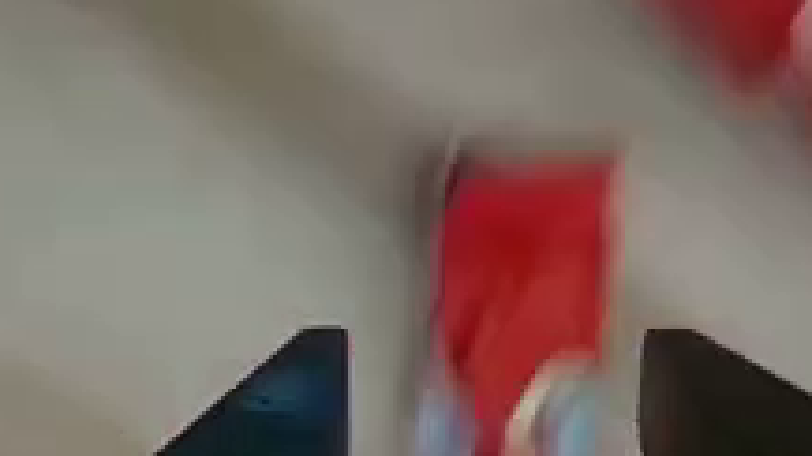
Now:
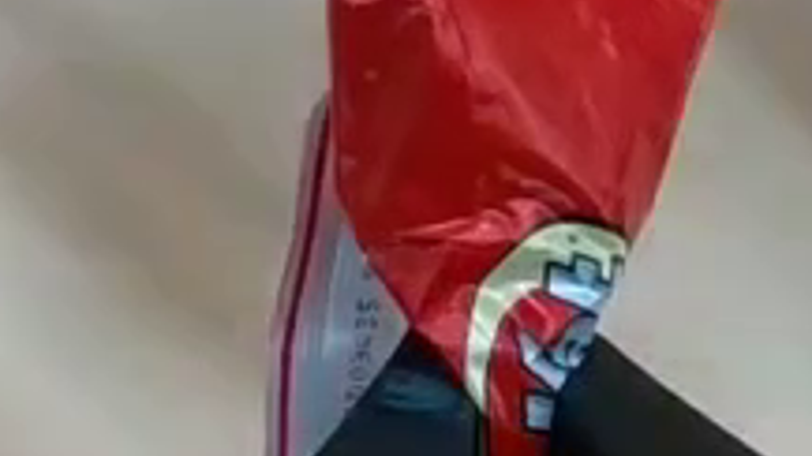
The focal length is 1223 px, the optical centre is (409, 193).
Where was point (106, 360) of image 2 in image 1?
out of view
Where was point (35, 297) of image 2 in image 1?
out of view
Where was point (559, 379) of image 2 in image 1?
on the gripper
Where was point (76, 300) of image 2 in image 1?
out of view
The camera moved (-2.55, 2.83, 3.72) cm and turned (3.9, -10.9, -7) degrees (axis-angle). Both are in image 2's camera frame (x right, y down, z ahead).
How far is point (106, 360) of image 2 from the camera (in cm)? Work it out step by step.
Match in image 1: out of view, so can't triangulate
Depth by eye ≈ 17.4 cm
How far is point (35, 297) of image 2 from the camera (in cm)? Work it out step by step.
Match in image 1: out of view, so can't triangulate
Depth by eye ≈ 17.2 cm
